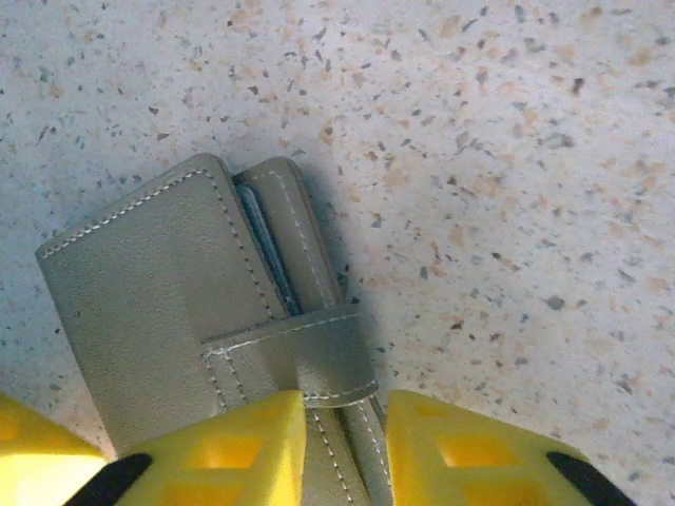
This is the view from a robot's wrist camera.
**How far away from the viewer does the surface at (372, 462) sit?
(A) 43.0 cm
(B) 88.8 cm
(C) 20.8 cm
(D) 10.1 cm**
D

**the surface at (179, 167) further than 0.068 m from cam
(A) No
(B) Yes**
B

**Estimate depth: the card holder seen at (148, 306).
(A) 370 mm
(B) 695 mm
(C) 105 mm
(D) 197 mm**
C

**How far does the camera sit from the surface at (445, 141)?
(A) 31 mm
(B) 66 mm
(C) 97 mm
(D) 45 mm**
C

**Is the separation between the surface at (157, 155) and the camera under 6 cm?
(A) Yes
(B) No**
B

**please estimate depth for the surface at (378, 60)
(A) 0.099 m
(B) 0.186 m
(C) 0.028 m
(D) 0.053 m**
A

